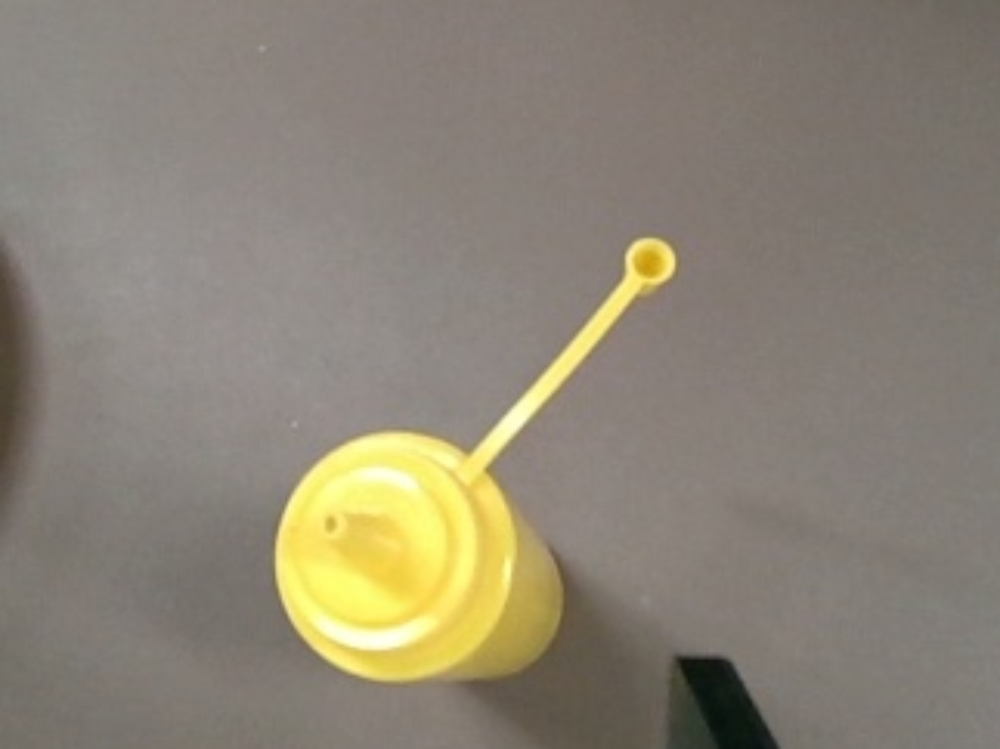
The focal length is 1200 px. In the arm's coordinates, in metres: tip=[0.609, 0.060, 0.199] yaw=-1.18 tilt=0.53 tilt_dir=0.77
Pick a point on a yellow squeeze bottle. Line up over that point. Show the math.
Yellow squeeze bottle: pixel (416, 574)
Going straight down, the gripper lands at: (433, 693)
Error right in the image ≈ 0.002 m
Error up in the image ≈ 0.020 m
Image right, in the arm's axes = (cos(yaw), sin(yaw)) = (cos(-1.18), sin(-1.18)) = (0.381, -0.925)
Image up, in the arm's axes = (-sin(yaw), cos(yaw)) = (0.925, 0.381)
Move = error right × image right + error up × image up = 0.002 × (0.381, -0.925) + 0.020 × (0.925, 0.381) = (0.019, 0.006) m
Target = tip + move = (0.609, 0.060) + (0.019, 0.006) = (0.628, 0.066) m
Distance to move = √(0.019² + 0.006²) = 0.01992 m
Lined up before the move (within 0.02 m)? 0.01992 < 0.02, so yes
